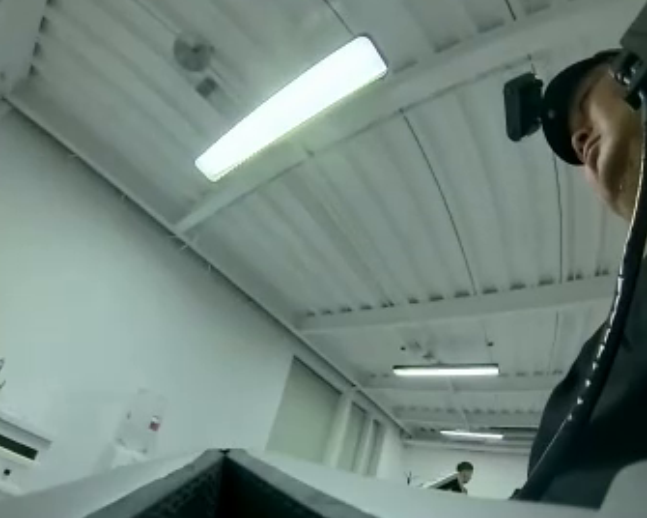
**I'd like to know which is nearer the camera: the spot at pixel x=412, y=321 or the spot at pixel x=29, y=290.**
The spot at pixel x=29, y=290.

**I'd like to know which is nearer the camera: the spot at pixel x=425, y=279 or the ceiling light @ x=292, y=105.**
The ceiling light @ x=292, y=105.

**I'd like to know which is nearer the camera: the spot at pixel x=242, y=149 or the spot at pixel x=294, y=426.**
The spot at pixel x=242, y=149.

